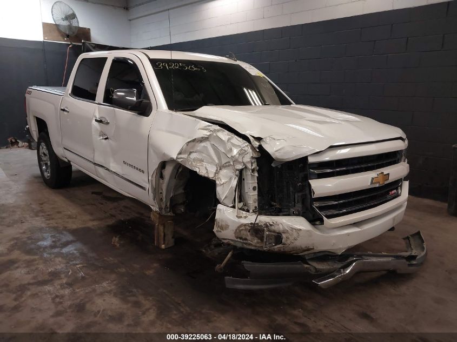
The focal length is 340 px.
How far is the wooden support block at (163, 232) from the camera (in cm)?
344.7
